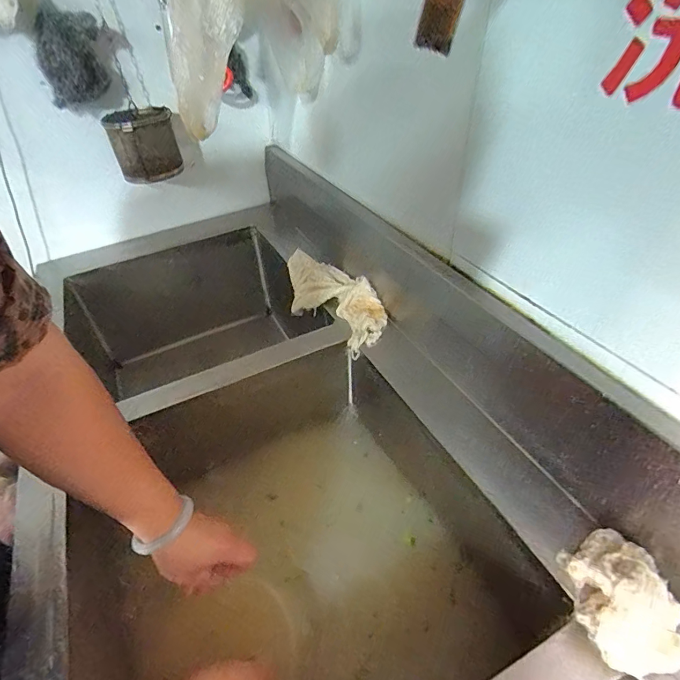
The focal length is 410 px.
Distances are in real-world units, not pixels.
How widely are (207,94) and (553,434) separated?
572mm

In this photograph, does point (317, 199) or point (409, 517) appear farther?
point (317, 199)

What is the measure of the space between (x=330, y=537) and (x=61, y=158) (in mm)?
818

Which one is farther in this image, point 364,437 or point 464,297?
point 364,437

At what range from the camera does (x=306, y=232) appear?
0.817 m

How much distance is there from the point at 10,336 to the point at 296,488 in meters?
0.428

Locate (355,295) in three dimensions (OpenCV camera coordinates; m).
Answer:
(0.022, -0.068, 0.643)

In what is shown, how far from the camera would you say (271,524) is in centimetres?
58.1

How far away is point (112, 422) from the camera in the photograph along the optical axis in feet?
1.302

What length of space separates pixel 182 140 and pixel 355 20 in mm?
442

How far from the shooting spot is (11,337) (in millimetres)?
298

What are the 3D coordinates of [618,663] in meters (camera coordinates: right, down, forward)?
(0.208, 0.243, 0.316)

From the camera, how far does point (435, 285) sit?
0.532m

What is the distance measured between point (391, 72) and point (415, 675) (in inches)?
27.65

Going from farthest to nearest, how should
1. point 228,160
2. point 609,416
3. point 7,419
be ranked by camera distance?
1. point 228,160
2. point 609,416
3. point 7,419

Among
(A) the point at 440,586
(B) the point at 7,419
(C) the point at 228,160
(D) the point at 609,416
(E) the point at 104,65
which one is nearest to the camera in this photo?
(B) the point at 7,419

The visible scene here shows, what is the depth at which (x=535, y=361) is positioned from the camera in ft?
1.426

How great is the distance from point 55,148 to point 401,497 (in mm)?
851

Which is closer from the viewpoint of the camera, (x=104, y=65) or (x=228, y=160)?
(x=104, y=65)

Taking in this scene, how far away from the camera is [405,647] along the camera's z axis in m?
0.448

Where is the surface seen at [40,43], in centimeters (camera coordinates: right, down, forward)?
(-46.1, -45.3, 61.2)

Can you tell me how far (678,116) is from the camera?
0.261 meters

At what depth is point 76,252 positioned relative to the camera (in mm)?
838
